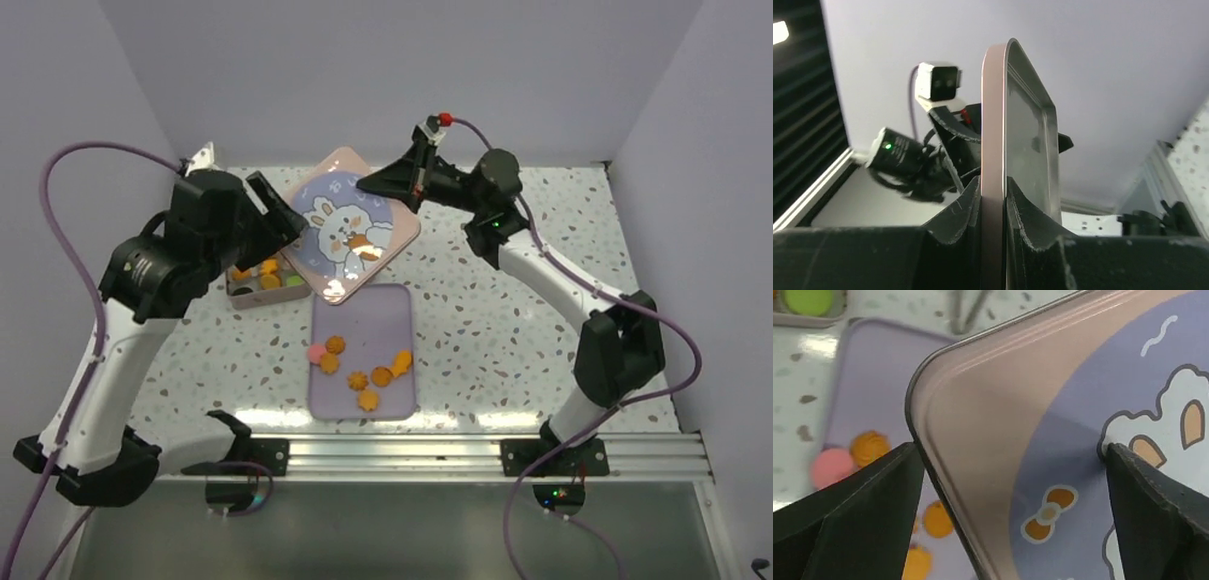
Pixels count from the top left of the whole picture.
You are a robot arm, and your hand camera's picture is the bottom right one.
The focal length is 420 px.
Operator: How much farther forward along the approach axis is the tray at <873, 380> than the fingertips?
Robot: 23.3 centimetres
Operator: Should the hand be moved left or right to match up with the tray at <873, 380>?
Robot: left
